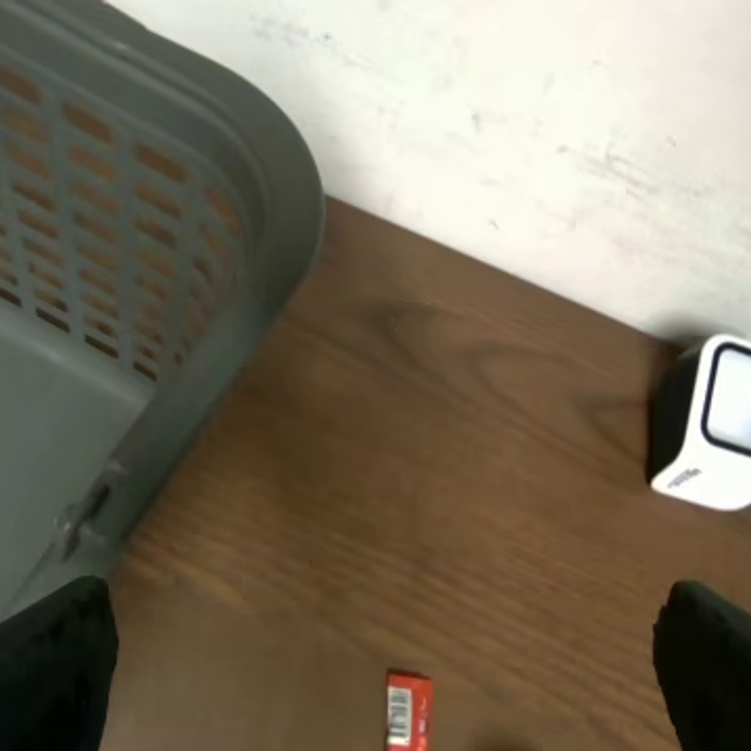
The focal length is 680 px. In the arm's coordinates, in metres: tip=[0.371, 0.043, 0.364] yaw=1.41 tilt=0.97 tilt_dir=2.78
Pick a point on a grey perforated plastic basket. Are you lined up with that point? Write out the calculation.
Grey perforated plastic basket: at (15, 201)
Spot straight below the gripper: (203, 702)
Gap right in the image ≈ -0.143 m
Gap up in the image ≈ 0.247 m
Image right, in the arm's axes = (cos(yaw), sin(yaw)) = (cos(1.41), sin(1.41)) = (0.160, 0.987)
Image up, in the arm's axes = (-sin(yaw), cos(yaw)) = (-0.987, 0.160)
Move = gap right · image right + gap up · image up = -0.143 · (0.160, 0.987) + 0.247 · (-0.987, 0.160) = (-0.267, -0.102) m
Goal = tip + move = (0.371, 0.043) + (-0.267, -0.102) = (0.104, -0.059) m
Distance to move = √((-0.267)² + (-0.102)²) = 0.286 m
Lined up (within 0.02 m)? 0.286 ≥ 0.02, so no
